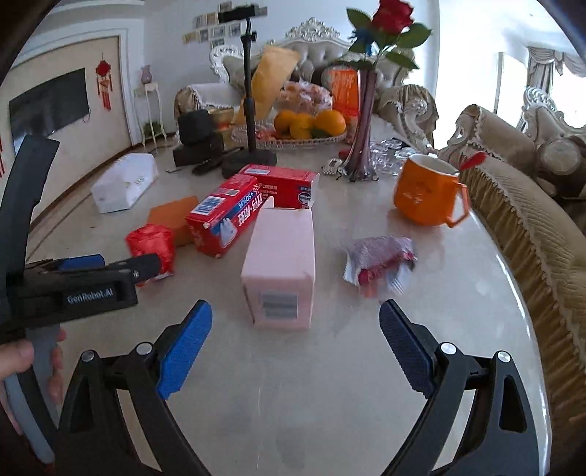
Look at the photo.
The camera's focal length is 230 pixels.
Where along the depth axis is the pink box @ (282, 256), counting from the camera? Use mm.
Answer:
143 mm
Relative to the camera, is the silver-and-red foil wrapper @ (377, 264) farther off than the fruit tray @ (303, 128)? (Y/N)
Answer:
N
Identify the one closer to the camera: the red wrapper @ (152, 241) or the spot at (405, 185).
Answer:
the red wrapper @ (152, 241)
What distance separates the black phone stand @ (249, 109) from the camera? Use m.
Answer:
0.368 m
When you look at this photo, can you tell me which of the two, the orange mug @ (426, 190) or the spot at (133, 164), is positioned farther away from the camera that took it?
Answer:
the spot at (133, 164)
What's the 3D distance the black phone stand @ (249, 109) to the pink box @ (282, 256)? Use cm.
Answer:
35.2 cm
